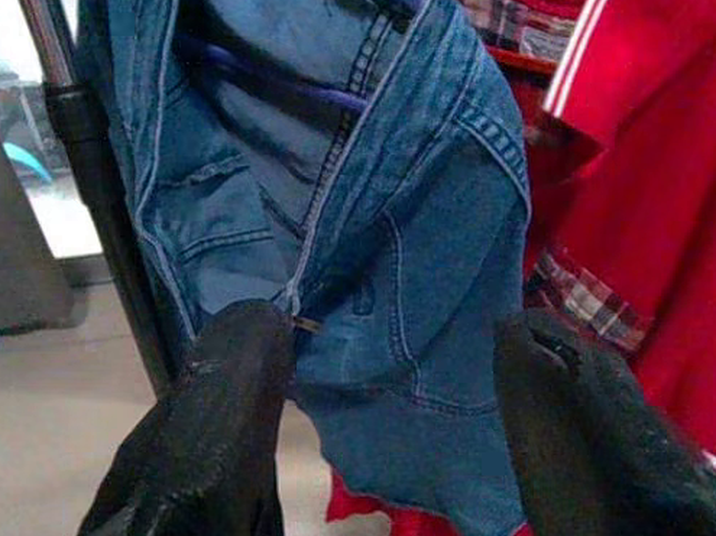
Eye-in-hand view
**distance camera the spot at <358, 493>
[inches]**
about 19.7 in

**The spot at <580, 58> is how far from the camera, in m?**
about 0.287 m

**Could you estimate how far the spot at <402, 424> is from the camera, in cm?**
about 42.2 cm

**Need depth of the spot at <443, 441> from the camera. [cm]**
about 40.6 cm

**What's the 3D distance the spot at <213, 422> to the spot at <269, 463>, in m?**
about 0.014 m

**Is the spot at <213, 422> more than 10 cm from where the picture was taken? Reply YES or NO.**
NO

